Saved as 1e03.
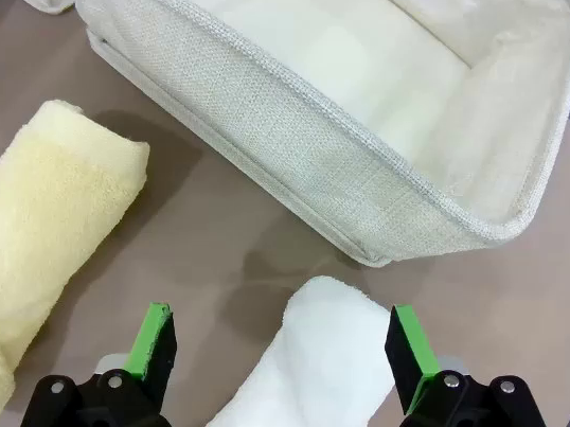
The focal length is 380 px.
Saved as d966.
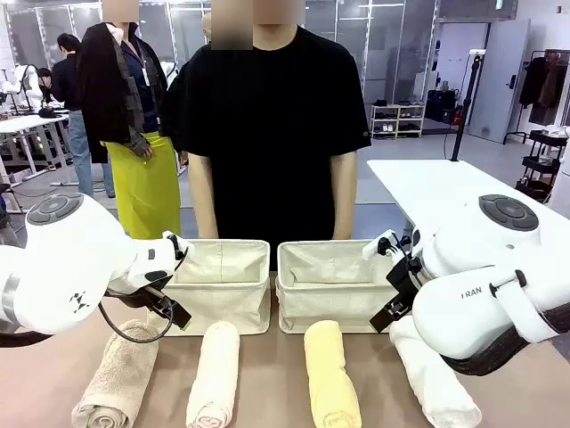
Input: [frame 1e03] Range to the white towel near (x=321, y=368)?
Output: 177 mm
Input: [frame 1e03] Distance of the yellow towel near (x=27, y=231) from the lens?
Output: 161 mm
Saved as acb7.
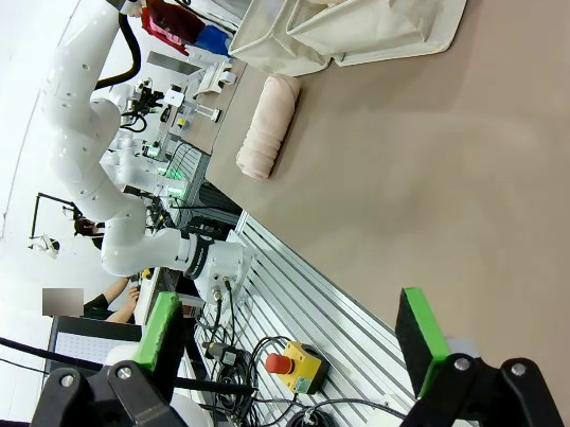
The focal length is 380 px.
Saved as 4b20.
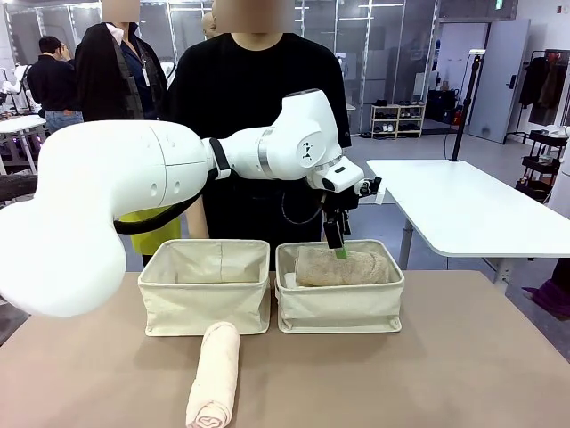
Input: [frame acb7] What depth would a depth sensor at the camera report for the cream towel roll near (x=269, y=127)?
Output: 737 mm
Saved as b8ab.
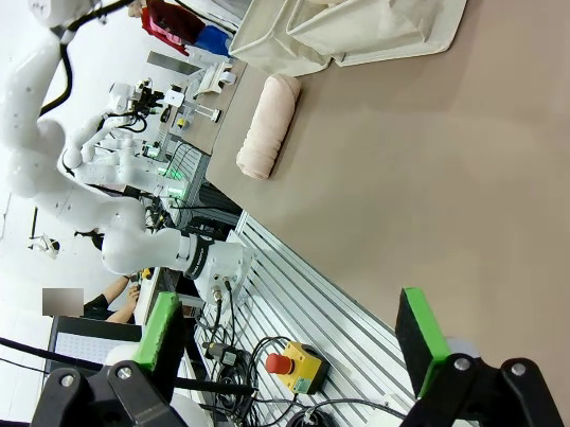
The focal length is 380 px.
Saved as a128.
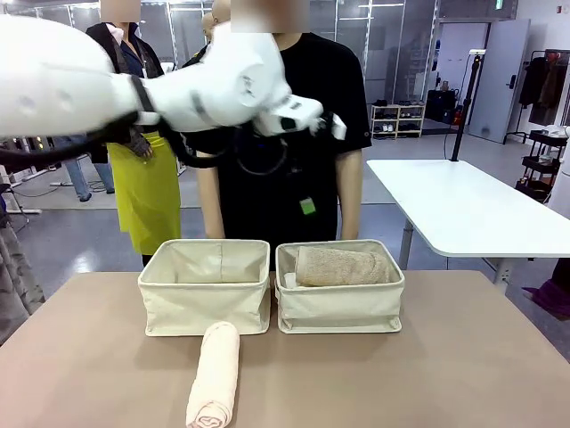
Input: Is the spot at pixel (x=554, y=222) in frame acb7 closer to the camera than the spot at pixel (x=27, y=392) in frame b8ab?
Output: Yes
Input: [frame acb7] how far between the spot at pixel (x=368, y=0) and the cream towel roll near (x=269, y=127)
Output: 376 mm
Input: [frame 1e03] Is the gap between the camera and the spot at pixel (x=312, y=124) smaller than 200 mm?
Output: Yes
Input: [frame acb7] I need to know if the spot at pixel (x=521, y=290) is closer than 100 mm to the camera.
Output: No
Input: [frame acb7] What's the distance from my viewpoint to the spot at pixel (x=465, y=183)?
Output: 362 mm
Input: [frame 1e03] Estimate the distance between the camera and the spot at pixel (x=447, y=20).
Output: 272 mm
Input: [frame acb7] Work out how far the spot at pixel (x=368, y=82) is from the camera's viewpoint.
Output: 564 mm
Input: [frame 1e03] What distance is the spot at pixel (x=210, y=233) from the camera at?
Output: 240 mm
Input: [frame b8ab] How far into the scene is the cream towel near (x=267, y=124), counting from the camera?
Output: 737 mm
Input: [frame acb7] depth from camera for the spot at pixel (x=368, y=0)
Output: 392 mm
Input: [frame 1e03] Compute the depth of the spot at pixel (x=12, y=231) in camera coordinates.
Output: 157 mm
